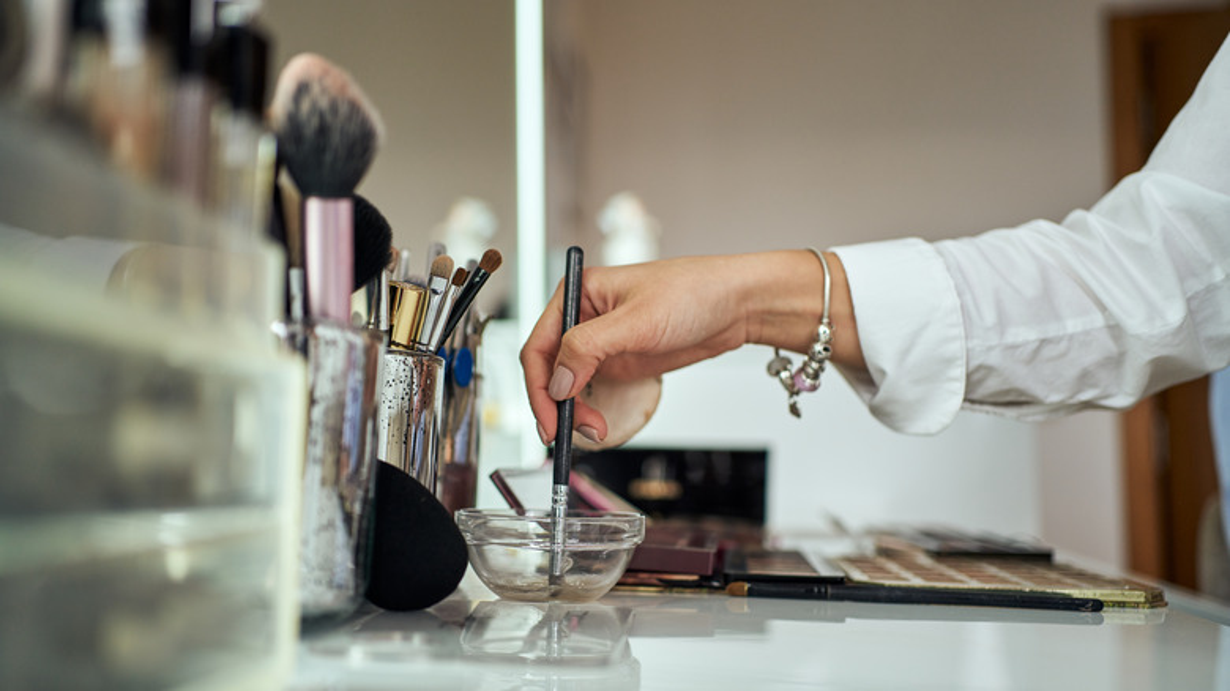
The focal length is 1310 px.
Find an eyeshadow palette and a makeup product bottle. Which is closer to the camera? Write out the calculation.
Eyeshadow palette: pixel (998, 578), depth ≈ 72.6 cm
Makeup product bottle: pixel (242, 126), depth ≈ 48.0 cm
Comparison: 48.0 < 72.6
Answer: makeup product bottle
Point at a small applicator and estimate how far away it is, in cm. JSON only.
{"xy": [563, 428], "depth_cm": 65.3}
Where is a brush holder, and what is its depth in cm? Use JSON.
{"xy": [336, 464], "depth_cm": 49.3}
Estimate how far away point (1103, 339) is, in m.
0.75
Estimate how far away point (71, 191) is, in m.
0.39
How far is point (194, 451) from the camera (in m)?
0.43
